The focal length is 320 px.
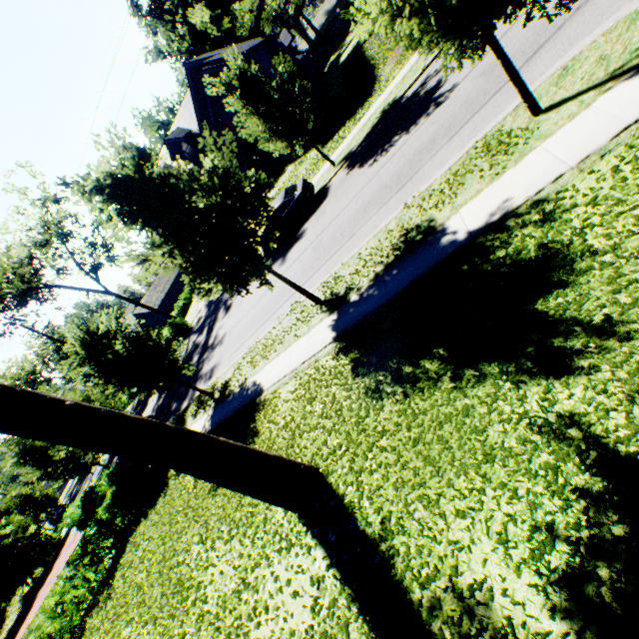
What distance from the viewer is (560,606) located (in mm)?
2561

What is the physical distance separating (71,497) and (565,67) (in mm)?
65045

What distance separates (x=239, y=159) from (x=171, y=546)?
3248 cm

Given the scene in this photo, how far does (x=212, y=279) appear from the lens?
29.1ft

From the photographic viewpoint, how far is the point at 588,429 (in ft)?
10.1

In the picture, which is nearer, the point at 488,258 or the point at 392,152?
the point at 488,258

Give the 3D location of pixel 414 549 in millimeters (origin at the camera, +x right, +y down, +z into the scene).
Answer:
(1115, 2691, 3736)

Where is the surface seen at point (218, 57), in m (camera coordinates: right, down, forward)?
(-8.11, -20.98, 25.58)

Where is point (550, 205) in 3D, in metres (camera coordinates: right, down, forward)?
(3.81, -1.88, 5.27)

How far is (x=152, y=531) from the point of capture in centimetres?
1186

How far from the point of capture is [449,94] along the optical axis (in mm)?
10695

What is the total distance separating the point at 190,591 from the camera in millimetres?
7137

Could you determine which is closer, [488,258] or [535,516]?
[535,516]

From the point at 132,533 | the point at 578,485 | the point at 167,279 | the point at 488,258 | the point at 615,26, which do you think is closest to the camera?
the point at 578,485

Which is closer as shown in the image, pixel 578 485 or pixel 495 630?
pixel 495 630

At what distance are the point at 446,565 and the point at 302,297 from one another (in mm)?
9906

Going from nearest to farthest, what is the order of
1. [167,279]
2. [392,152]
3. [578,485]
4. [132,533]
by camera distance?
[578,485] → [392,152] → [132,533] → [167,279]

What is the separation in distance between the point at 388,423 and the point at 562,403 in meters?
2.57

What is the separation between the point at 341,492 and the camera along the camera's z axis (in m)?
5.26

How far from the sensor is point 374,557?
13.5 ft

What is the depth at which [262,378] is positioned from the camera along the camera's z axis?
1132 cm

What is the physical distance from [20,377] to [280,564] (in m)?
41.9

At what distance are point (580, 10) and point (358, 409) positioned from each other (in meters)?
10.2
